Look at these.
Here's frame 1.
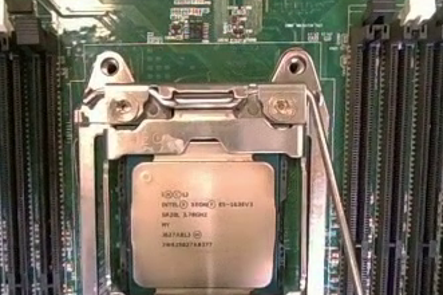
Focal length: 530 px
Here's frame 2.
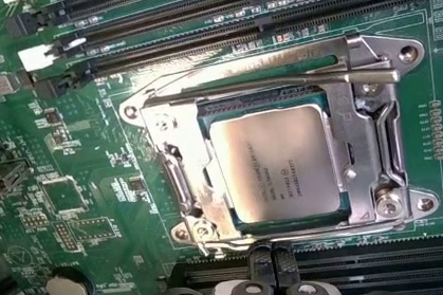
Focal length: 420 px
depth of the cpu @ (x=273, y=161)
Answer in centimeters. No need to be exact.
About 14 cm.

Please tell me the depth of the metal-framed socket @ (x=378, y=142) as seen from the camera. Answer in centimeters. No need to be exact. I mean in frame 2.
Maybe 14 cm.

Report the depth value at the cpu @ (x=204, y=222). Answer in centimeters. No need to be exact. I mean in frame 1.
Roughly 16 cm from the viewpoint.

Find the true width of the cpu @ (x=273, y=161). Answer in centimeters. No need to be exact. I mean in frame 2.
5 cm, roughly.

